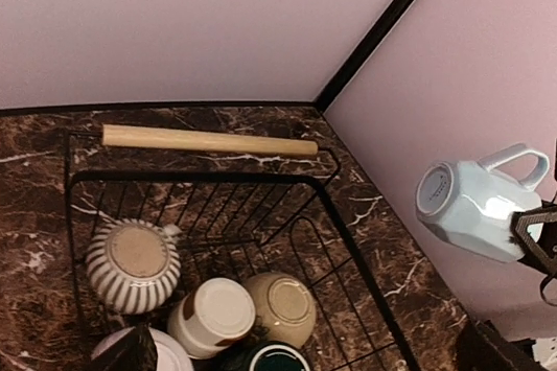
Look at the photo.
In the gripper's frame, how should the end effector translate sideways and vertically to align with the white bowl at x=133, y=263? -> left 16.1 cm, down 12.8 cm
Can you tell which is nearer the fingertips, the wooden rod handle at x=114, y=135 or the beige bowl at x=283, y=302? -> the wooden rod handle
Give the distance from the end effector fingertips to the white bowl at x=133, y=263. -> about 27.0 cm
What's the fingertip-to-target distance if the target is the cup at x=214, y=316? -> about 25.4 cm
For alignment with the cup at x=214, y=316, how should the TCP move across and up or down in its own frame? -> left 8.4 cm, down 17.7 cm
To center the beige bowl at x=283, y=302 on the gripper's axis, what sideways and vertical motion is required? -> left 2.2 cm, down 22.4 cm
